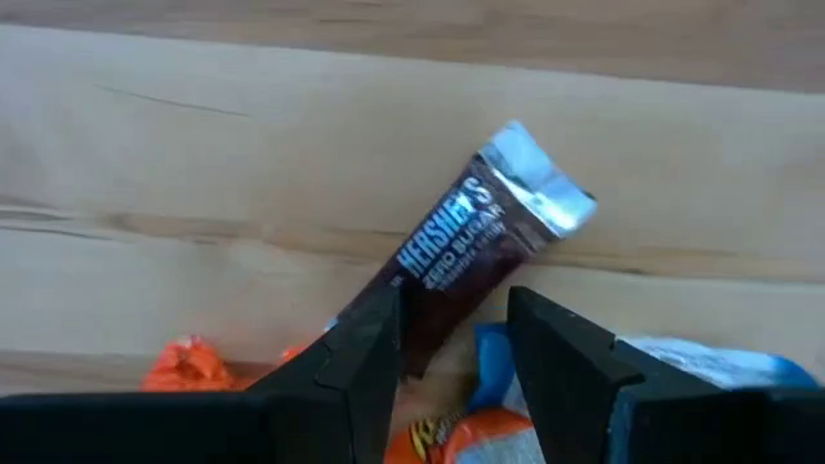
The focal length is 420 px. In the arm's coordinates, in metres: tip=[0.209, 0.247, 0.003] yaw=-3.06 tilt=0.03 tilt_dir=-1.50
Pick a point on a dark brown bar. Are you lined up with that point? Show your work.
Dark brown bar: at (471, 263)
Spot straight below the gripper: (462, 304)
Gap right in the picture ≈ 0.002 m
Gap up in the picture ≈ 0.013 m
Picture right, in the arm's axes = (cos(yaw), sin(yaw)) = (cos(-3.06), sin(-3.06)) = (-0.997, -0.082)
Picture up, in the arm's axes = (-sin(yaw), cos(yaw)) = (0.082, -0.997)
Move = gap right · picture right + gap up · picture up = 0.002 · (-0.997, -0.082) + 0.013 · (0.082, -0.997) = (-0.001, -0.013) m
New position = tip + move = (0.209, 0.247) + (-0.001, -0.013) = (0.208, 0.234) m
Distance to move = √((-0.001)² + (-0.013)²) = 0.013 m
Lined up (within 0.02 m)? 0.013 < 0.02, so yes
